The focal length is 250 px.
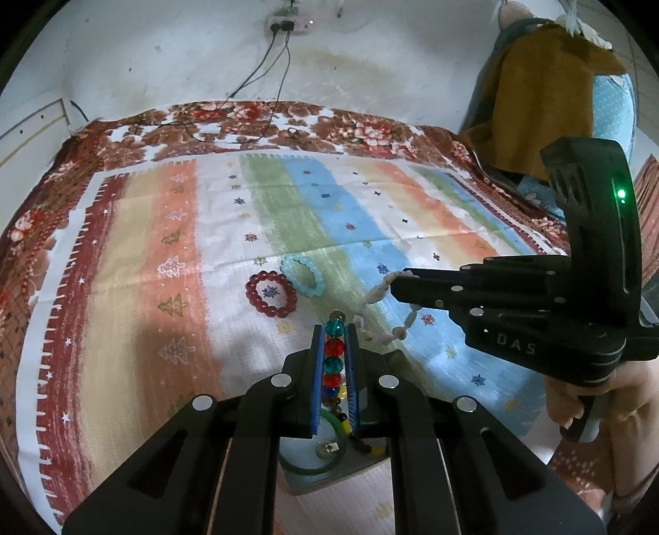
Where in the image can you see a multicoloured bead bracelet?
(335, 350)

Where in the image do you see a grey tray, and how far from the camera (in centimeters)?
(305, 482), 17.0 centimeters

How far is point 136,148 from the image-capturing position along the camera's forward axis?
1.714 ft

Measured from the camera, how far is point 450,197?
0.767m

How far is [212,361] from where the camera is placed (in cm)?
23.6

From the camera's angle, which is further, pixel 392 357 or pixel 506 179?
pixel 506 179

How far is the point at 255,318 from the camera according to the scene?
29.3 centimetres

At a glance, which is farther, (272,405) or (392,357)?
(392,357)

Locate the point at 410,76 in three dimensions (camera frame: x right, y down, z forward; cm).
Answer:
(38.8, -99.3, 96.1)

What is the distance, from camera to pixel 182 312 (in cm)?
26.6

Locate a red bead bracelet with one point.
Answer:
(270, 293)

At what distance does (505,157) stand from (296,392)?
1.434 meters

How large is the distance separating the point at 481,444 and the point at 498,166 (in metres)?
1.435

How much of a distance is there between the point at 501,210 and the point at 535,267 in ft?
3.080

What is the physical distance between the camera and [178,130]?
622 mm

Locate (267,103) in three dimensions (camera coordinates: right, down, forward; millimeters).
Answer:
(-268, -688, 843)

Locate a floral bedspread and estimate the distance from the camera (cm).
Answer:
(247, 119), 78.0 cm

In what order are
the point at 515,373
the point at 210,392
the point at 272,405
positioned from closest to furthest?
the point at 272,405, the point at 210,392, the point at 515,373

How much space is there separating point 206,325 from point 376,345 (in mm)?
201

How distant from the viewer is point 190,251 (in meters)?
0.337

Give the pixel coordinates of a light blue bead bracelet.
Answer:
(303, 275)

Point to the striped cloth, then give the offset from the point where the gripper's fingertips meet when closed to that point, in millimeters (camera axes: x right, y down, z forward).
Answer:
(371, 214), offset (81, -158, 399)

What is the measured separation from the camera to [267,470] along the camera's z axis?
40 mm
